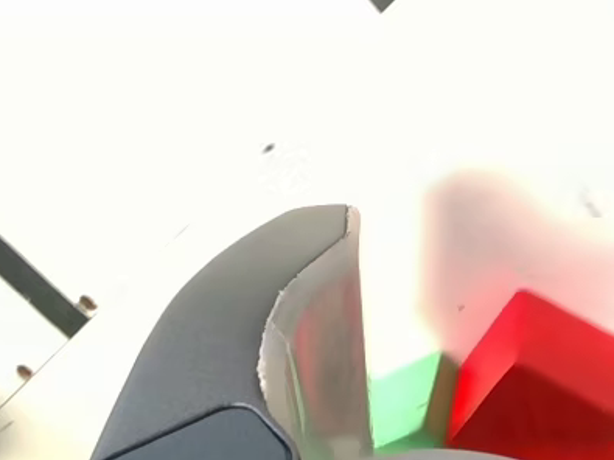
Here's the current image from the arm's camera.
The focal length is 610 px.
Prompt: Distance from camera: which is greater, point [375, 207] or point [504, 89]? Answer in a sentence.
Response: The farther one is point [375, 207].

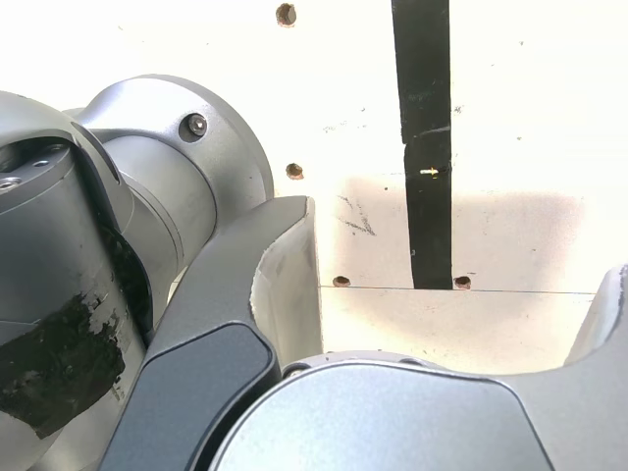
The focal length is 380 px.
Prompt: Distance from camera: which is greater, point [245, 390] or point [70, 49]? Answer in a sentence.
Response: The farther one is point [70, 49].

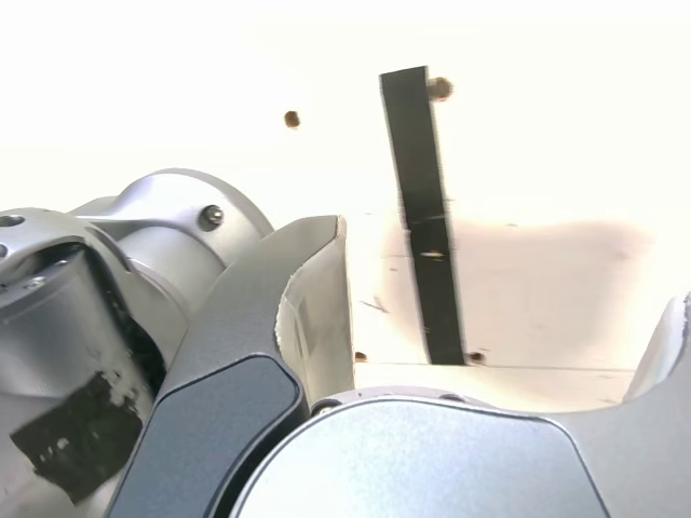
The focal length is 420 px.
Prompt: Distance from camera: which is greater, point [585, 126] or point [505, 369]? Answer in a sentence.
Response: The farther one is point [505, 369].

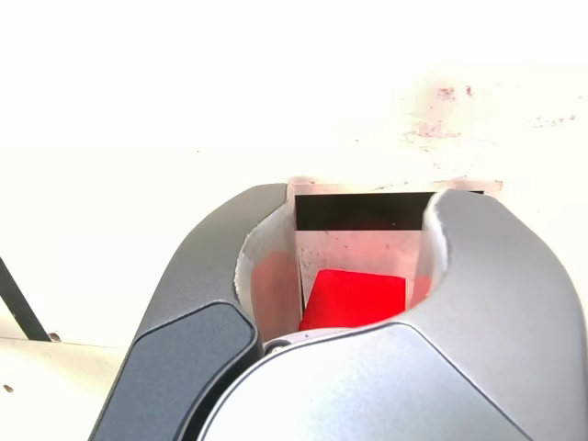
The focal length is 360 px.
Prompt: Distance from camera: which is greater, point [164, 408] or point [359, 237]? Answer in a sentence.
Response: The farther one is point [359, 237].

